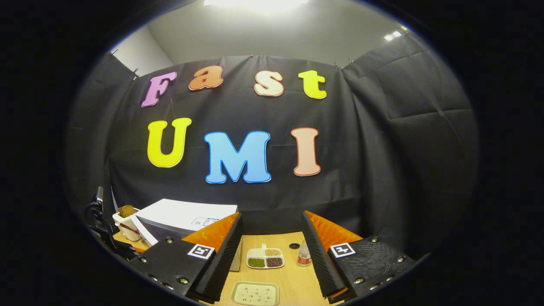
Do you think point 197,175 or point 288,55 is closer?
point 197,175

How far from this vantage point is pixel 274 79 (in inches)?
28.62

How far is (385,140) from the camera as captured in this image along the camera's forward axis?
53.9 centimetres

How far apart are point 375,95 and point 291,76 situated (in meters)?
0.532

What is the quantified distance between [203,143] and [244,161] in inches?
9.23

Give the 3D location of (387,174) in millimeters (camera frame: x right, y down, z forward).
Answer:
(589, 119, 511)

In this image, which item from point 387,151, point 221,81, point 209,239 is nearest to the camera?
point 209,239

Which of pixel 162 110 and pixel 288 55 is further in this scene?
pixel 288 55

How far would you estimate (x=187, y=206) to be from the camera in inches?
18.23

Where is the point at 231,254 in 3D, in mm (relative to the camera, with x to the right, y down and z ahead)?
(-33, 94, 79)

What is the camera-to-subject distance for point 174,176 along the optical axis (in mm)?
578

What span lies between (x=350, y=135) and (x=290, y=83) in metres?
0.504

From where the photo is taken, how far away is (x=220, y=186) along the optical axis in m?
0.624

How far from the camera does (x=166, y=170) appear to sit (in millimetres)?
569

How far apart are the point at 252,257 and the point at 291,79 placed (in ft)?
3.549

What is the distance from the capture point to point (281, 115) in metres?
0.702

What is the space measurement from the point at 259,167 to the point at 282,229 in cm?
40.8

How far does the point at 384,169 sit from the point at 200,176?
93.8 centimetres

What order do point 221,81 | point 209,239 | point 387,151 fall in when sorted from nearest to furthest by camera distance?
point 209,239 < point 387,151 < point 221,81

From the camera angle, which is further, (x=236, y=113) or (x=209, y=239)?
(x=236, y=113)

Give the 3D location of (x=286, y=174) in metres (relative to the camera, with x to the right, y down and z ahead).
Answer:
(0.072, 0.119, 0.679)

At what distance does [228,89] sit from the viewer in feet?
2.207

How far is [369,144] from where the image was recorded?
622 mm
